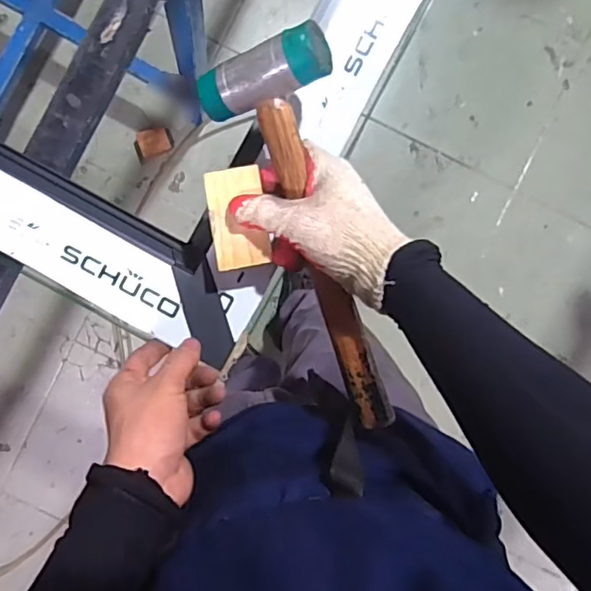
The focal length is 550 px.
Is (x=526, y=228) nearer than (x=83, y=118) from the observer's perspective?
No

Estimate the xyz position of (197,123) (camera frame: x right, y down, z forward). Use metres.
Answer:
(-0.240, -0.423, 1.297)

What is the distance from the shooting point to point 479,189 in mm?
1411

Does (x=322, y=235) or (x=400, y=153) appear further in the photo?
(x=400, y=153)

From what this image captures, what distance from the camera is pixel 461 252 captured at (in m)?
1.421

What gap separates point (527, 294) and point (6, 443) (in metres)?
1.327

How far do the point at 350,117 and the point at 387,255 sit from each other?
16.2 centimetres

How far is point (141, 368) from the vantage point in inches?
17.77

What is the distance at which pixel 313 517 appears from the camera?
0.351 m

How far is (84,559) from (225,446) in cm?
16.0

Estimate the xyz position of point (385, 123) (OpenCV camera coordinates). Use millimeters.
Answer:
(219, -429, 1366)

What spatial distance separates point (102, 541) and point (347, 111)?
0.387 meters

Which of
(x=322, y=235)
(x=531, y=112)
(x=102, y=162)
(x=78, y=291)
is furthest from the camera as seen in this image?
(x=531, y=112)

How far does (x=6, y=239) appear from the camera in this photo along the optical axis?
0.456 meters

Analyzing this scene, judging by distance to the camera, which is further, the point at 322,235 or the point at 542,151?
the point at 542,151

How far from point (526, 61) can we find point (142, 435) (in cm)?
141.9

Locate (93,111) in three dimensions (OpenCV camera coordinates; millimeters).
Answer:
(-198, -180, 508)

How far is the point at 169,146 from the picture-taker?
1.289m

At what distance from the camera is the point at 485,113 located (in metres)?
1.395

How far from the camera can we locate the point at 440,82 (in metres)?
1.366

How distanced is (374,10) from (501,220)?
1.042 m

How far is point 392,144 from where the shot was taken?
1.378m

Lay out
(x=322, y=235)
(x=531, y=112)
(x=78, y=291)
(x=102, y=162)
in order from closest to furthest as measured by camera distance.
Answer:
(x=322, y=235), (x=78, y=291), (x=102, y=162), (x=531, y=112)
